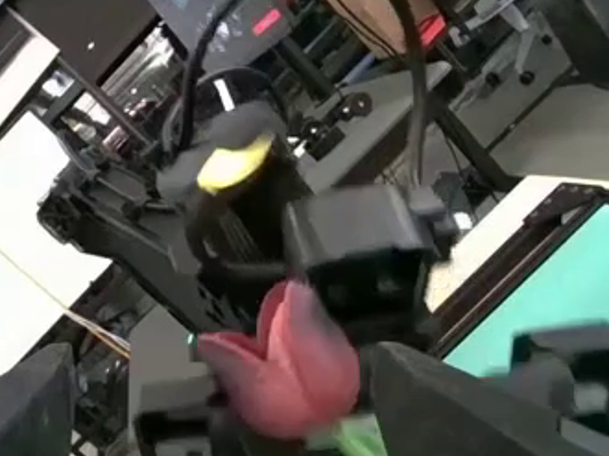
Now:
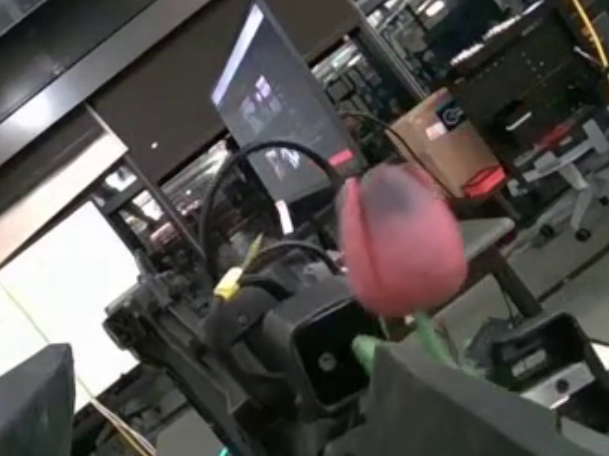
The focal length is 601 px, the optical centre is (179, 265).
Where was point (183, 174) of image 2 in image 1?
[124, 71]
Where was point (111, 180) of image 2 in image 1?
[49, 86]
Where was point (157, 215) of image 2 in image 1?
[105, 119]
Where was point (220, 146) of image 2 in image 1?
[157, 36]
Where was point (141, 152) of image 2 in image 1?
[76, 54]
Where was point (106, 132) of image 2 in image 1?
[33, 34]
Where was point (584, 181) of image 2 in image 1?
[525, 22]
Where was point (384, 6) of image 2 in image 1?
out of view
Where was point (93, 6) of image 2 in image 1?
out of view
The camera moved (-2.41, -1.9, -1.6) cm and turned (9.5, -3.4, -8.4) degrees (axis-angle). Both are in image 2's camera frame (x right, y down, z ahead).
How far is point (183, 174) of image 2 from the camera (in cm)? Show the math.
Same point in image 1: (124, 71)
Lens distortion: small
With the camera's turn undone = (124, 71) rotated by (-9.5, 3.4, 8.4) degrees = (182, 173)
Parallax in x = 182 − 183 = -1 px, too small to triangulate
Depth by eye ≈ 357.8 cm
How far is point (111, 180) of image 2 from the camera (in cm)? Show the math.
Same point in image 1: (49, 86)
Lens distortion: small
With the camera's turn undone = (49, 86) rotated by (-9.5, 3.4, 8.4) degrees = (109, 178)
Parallax in x = 109 − 111 = -2 px, too small to triangulate
Depth by eye ≈ 354.8 cm
